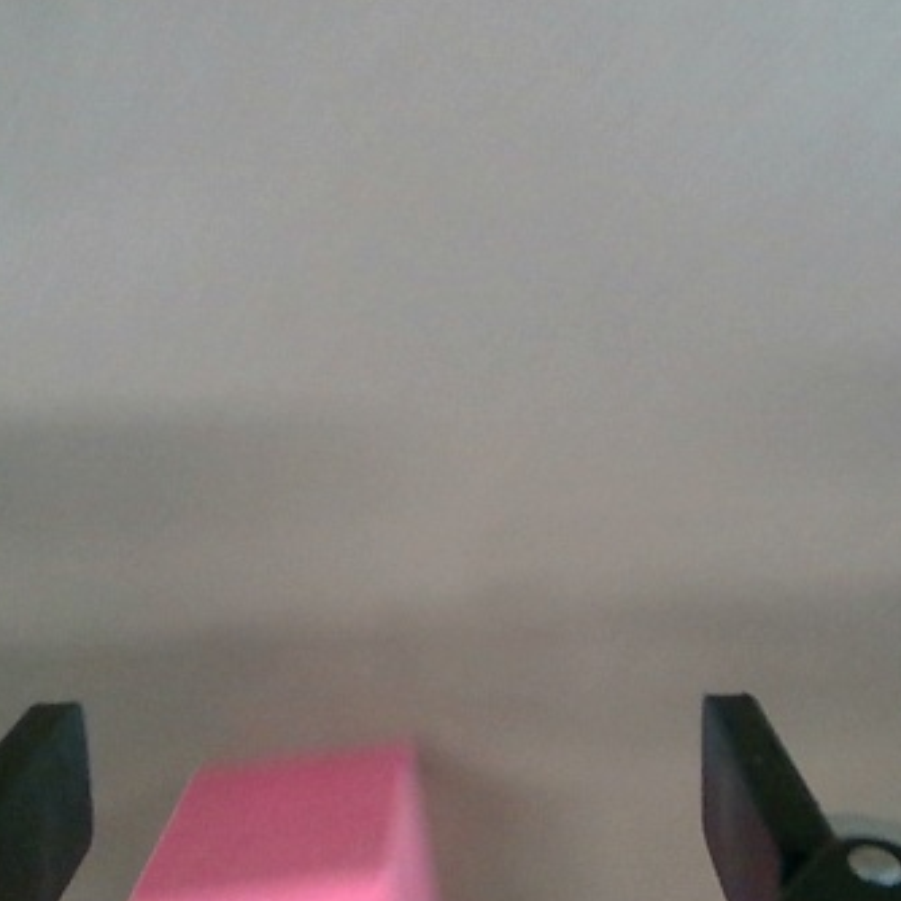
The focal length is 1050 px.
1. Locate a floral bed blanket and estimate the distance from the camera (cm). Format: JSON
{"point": null, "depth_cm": null}
2. Determine if the end effector, advanced 8 cm along its pointing direction, would still be short of the pink foam cube near (284, 896). Format: JSON
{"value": false}
